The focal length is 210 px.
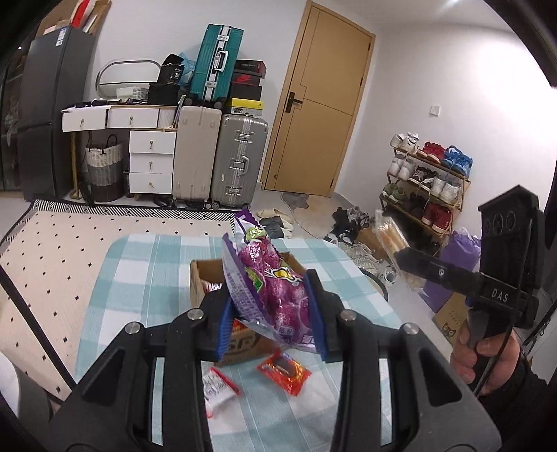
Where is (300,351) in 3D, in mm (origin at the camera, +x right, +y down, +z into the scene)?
(52, 255, 350)

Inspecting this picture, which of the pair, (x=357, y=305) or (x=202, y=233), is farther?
(x=202, y=233)

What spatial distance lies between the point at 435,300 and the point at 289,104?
2142 millimetres

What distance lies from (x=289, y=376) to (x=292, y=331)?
0.277 meters

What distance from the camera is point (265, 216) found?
5.593ft

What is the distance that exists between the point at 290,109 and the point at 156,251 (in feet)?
6.347

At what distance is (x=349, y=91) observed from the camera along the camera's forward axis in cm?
200.8

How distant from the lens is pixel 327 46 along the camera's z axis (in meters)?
1.667

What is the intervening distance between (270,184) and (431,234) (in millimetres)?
1681

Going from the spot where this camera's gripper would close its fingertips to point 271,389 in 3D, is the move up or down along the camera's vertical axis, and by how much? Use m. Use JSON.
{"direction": "down", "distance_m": 0.248}

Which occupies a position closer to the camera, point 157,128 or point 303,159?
point 157,128

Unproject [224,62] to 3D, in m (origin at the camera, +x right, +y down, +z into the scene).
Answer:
(-0.345, -1.103, 1.187)

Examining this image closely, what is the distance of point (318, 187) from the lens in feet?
8.297

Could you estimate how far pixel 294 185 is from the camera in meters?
2.410

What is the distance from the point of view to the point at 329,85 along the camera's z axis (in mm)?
1912

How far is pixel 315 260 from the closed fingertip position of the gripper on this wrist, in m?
0.523

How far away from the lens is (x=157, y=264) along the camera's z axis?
455 mm

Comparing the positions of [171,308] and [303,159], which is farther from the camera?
[303,159]

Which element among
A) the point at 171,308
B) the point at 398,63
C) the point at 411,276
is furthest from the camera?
the point at 398,63

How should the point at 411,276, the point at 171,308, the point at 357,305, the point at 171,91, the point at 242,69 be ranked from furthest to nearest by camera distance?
the point at 242,69, the point at 171,91, the point at 357,305, the point at 171,308, the point at 411,276

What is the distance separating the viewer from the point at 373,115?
6.643 ft

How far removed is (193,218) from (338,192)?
1857 mm

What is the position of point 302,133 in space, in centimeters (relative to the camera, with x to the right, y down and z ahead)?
(31.4, -89.6, 212.2)

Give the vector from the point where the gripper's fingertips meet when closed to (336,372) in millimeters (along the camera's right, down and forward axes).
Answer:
(120, 256, 184)

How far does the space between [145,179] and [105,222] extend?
1.486ft

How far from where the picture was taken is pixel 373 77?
194.1cm

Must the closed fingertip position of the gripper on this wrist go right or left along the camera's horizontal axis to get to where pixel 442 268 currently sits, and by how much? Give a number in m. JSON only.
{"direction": "right", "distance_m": 0.151}
